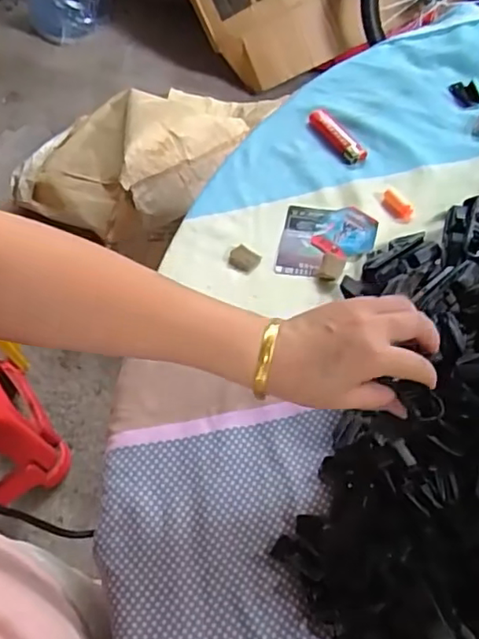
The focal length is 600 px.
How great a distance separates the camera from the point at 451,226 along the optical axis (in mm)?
564

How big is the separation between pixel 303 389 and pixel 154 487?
152 mm

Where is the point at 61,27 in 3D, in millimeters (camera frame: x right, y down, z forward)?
(-655, -1074, 2245)

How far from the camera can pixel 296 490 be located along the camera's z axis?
45.9cm

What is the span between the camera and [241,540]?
0.439m

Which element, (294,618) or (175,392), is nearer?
(294,618)

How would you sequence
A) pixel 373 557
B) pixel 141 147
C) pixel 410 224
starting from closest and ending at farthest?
pixel 373 557 → pixel 410 224 → pixel 141 147

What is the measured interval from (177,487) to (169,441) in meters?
0.037

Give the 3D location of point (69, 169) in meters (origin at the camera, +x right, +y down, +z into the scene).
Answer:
(-0.460, -0.405, 1.637)

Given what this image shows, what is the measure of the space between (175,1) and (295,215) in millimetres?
2097

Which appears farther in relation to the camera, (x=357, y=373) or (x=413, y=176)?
(x=413, y=176)

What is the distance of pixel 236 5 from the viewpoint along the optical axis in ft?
6.603

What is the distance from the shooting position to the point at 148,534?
0.444 metres

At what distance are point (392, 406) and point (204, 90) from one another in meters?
1.874

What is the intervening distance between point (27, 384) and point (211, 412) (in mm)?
967

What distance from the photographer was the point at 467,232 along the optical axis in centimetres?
55.2

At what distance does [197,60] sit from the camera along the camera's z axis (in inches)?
93.38

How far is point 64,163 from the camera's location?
1.643 m

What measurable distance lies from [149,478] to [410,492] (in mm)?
198

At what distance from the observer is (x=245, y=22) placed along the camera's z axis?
1974 millimetres

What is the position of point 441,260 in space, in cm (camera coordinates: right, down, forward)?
(19.1, -5.5, 56.3)

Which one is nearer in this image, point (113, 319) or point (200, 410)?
point (113, 319)

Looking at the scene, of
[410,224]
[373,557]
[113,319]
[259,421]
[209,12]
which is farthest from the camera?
[209,12]
